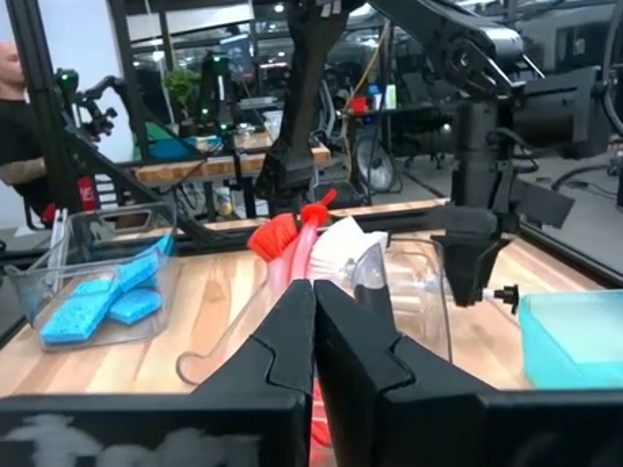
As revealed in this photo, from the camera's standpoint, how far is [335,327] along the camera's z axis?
81 millimetres

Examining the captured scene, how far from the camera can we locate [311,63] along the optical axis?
60.3 cm

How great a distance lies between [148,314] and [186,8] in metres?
3.466

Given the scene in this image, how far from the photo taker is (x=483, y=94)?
1.422 ft

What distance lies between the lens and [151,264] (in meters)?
0.563

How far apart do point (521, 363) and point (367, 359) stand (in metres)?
0.412

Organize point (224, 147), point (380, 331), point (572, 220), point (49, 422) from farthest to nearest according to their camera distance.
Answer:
point (572, 220), point (224, 147), point (380, 331), point (49, 422)

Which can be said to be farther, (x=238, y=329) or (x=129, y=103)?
(x=129, y=103)

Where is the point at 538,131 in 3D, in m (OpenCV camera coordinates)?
(0.204, -0.093, 0.412)

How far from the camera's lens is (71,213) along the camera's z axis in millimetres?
709

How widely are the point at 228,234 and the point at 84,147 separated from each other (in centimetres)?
27.8

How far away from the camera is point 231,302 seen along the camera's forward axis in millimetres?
582

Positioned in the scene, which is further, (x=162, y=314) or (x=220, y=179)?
(x=220, y=179)

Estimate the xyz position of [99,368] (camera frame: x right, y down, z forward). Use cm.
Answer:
(-22.5, 14.3, 45.2)

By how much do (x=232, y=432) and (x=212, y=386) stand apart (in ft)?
0.083

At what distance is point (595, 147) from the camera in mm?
393

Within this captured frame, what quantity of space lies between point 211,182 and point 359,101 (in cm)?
250.6

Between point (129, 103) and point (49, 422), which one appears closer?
point (49, 422)

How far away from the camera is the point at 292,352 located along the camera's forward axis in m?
0.069

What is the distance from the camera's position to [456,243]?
0.416 meters

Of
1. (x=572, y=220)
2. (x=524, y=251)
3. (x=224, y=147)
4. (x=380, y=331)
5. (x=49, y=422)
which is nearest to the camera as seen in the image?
(x=49, y=422)

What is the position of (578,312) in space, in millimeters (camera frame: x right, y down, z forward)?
(229, 68, 395)

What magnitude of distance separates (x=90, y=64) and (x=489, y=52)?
387.6 cm
